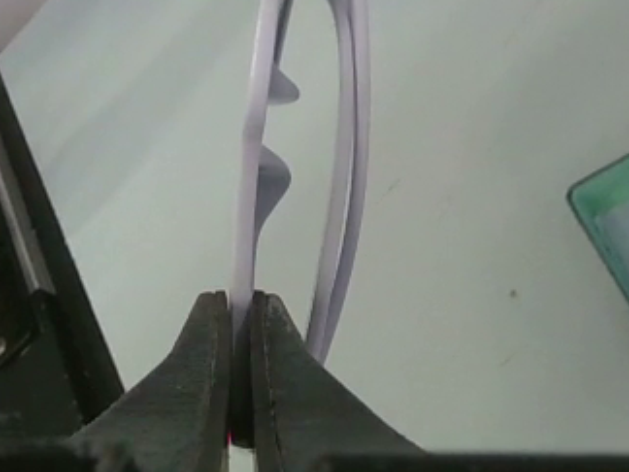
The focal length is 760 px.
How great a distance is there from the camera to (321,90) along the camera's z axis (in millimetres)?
536

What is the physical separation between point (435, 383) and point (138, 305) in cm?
24.2

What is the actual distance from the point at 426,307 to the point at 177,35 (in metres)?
0.35

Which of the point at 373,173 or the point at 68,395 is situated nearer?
the point at 373,173

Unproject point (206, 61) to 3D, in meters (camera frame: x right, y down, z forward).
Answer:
(-0.088, -0.142, 0.611)

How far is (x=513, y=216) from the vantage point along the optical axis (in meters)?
0.43

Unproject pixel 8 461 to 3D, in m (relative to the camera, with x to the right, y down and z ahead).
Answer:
(-0.014, 0.010, 0.034)

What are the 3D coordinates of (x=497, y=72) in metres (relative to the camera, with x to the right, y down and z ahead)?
(0.110, -0.099, 0.467)

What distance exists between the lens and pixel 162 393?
0.09 metres

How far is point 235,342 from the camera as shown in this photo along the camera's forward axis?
0.383 feet

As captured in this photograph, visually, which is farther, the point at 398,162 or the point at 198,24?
the point at 198,24

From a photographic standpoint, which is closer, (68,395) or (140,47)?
(68,395)

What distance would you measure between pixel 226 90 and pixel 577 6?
261mm

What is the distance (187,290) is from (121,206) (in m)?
0.11

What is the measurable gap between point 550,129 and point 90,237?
1.207 feet

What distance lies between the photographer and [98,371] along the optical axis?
0.56 meters

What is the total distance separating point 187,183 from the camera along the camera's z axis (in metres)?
0.57

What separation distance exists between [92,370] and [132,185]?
150mm

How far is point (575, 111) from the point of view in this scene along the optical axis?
0.43 meters

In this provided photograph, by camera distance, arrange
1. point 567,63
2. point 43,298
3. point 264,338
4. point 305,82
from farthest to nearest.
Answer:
point 43,298
point 305,82
point 567,63
point 264,338

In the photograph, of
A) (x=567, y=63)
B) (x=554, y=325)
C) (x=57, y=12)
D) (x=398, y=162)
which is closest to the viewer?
(x=554, y=325)

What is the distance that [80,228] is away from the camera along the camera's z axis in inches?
24.56

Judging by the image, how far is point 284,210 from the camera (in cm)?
51.5
